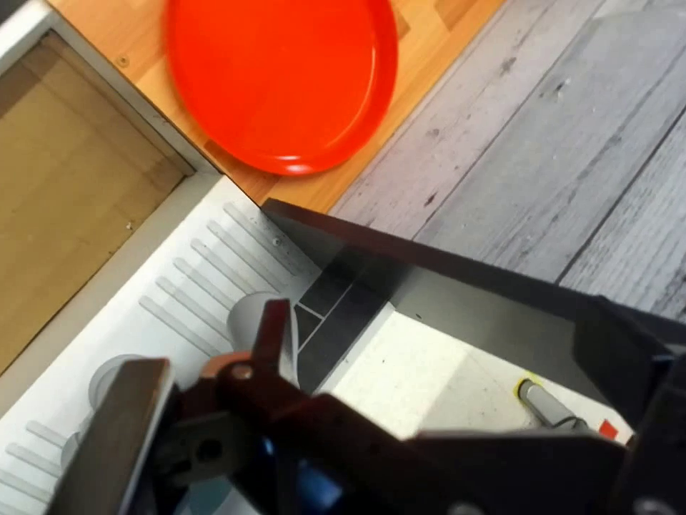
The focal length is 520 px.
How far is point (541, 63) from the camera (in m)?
0.371
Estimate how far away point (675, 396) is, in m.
0.101
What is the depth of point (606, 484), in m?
0.086
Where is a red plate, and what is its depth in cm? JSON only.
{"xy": [285, 63], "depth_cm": 38.7}
